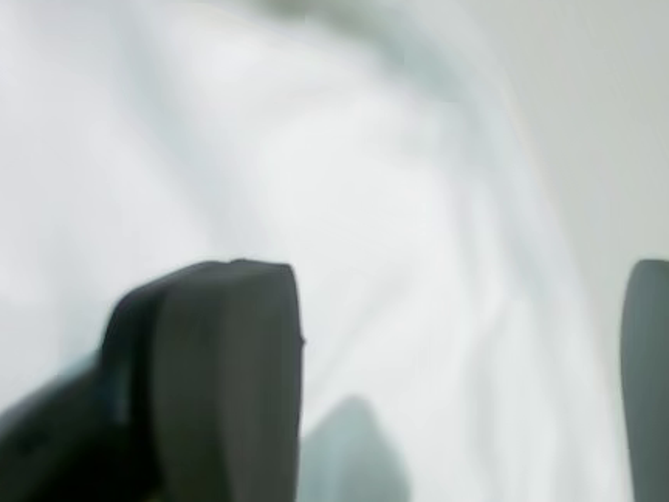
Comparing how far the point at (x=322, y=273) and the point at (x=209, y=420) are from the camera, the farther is the point at (x=322, y=273).
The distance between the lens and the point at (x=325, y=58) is 0.196 meters.
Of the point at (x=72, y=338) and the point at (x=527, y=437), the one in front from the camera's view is the point at (x=72, y=338).
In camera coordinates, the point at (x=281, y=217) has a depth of 0.175 meters.
